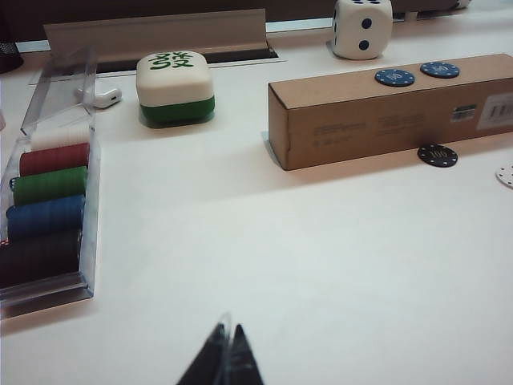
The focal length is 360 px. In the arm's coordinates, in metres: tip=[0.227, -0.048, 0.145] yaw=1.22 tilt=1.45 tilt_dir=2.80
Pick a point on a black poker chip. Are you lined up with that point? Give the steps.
Black poker chip: at (438, 155)
Where the gripper would land if it went straight down: below the picture
Gap right in the picture ≈ 0.179 m
Gap up in the picture ≈ 0.279 m
Picture right, in the arm's axes = (cos(yaw), sin(yaw)) = (cos(1.22), sin(1.22)) = (0.344, 0.939)
Picture up, in the arm's axes = (-sin(yaw), cos(yaw)) = (-0.939, 0.344)
Move = gap right · picture right + gap up · picture up = 0.179 · (0.344, 0.939) + 0.279 · (-0.939, 0.344) = (-0.200, 0.264) m
Goal = tip + move = (0.227, -0.048) + (-0.200, 0.264) = (0.027, 0.216) m
Distance to move = √((-0.200)² + 0.264²) = 0.331 m
Lined up (within 0.02 m)? 0.331 ≥ 0.02, so no
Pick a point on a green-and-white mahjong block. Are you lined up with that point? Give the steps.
Green-and-white mahjong block: at (176, 87)
Where the gripper would land if it went straight down: below the picture
Gap right in the picture ≈ -0.096 m
Gap up in the picture ≈ 0.344 m
Picture right, in the arm's axes = (cos(yaw), sin(yaw)) = (cos(1.22), sin(1.22)) = (0.344, 0.939)
Picture up, in the arm's axes = (-sin(yaw), cos(yaw)) = (-0.939, 0.344)
Move = gap right · picture right + gap up · picture up = -0.096 · (0.344, 0.939) + 0.344 · (-0.939, 0.344) = (-0.356, 0.028) m
Goal = tip + move = (0.227, -0.048) + (-0.356, 0.028) = (-0.129, -0.020) m
Distance to move = √((-0.356)² + 0.028²) = 0.357 m
Lined up (within 0.02 m)? 0.357 ≥ 0.02, so no
